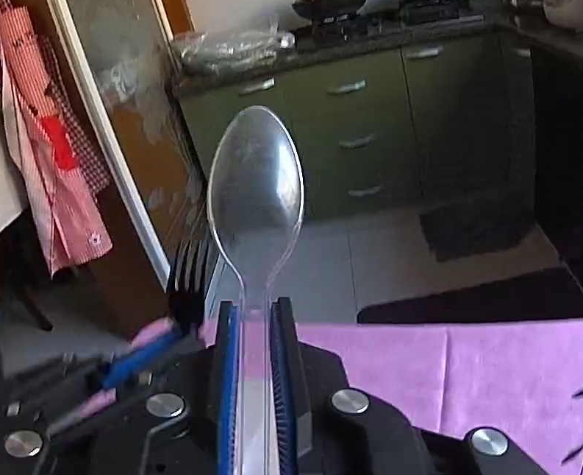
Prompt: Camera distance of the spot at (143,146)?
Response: ~4.6 ft.

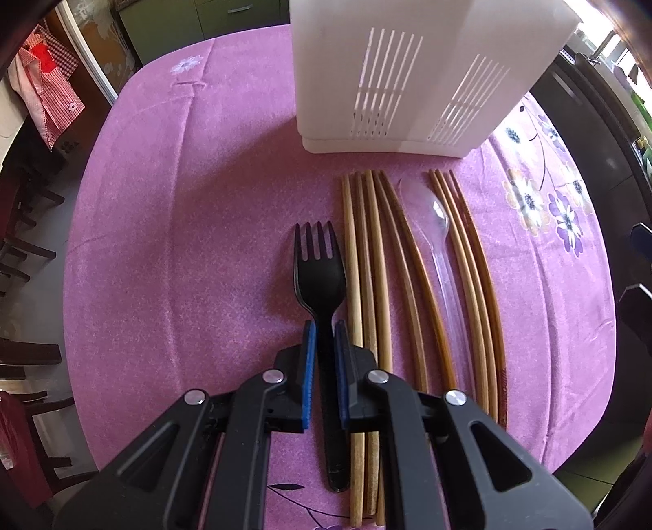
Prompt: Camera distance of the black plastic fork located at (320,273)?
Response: ~0.4 ft.

